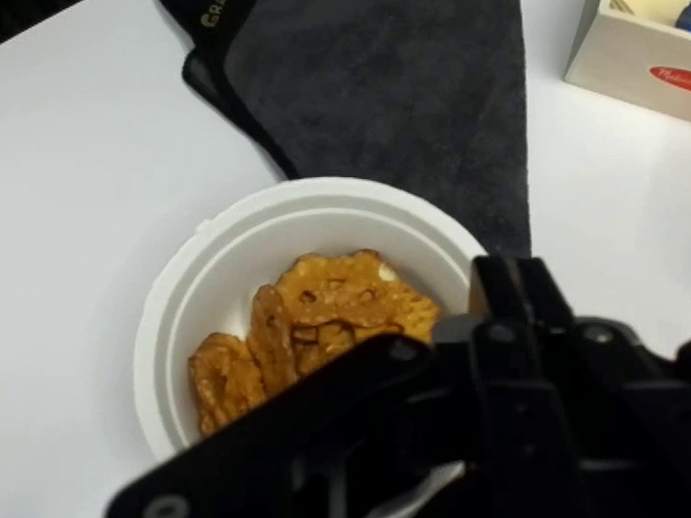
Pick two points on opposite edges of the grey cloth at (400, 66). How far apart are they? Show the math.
Actual size ≈ 19.0 cm
Edge pixels: (185, 73), (523, 62)
Size in the image = √((523 − 185)² + (73 − 62)²) = 338 px
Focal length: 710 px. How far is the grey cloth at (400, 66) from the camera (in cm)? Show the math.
Distance = focal length × actual size / size in the image = 710 × 19.0 / 338 = 39.9 cm
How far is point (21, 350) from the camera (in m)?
0.33
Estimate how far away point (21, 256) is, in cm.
35.3
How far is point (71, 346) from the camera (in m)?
0.34
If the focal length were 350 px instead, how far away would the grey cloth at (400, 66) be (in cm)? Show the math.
Distance = focal length × actual size / size in the image = 350 × 19.0 / 338 = 19.7 cm
